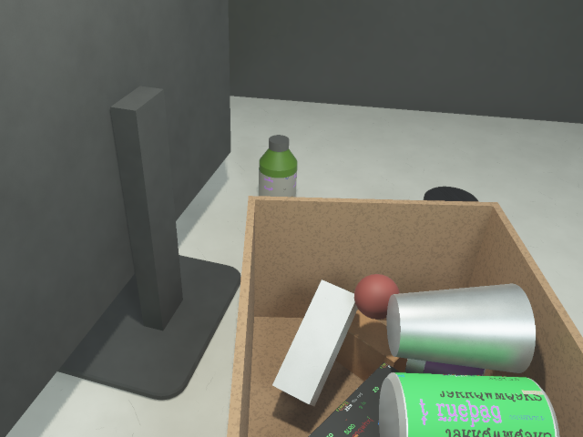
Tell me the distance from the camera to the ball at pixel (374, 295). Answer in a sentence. The camera is separated from the ball at pixel (374, 295) by 0.495 meters.
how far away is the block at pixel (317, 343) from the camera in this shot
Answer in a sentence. The photo places the block at pixel (317, 343) at a depth of 0.517 meters.
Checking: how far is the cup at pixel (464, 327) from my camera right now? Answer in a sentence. From the lens, the cup at pixel (464, 327) is about 0.431 meters away.
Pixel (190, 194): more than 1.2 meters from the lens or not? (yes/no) No
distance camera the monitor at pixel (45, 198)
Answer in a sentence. The camera is separated from the monitor at pixel (45, 198) by 0.402 meters.
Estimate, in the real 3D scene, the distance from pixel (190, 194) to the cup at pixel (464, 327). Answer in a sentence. The direct distance between pixel (190, 194) and the cup at pixel (464, 327) works out to 0.390 meters.
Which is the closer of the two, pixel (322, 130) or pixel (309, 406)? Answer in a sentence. Between pixel (322, 130) and pixel (309, 406), the one more in the foreground is pixel (309, 406).
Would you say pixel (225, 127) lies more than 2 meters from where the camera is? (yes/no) No
